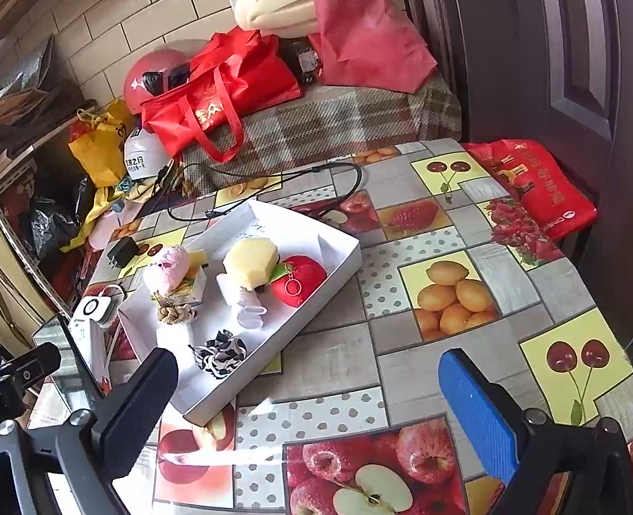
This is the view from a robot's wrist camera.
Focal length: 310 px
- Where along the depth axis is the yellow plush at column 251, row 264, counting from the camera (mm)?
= 363
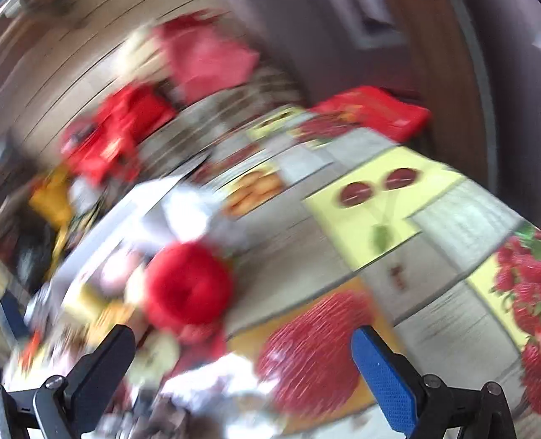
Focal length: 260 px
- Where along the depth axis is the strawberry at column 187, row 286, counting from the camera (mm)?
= 163
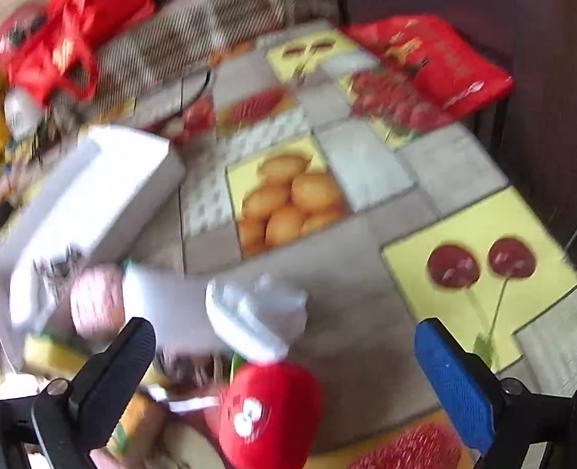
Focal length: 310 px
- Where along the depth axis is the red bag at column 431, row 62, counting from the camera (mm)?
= 491
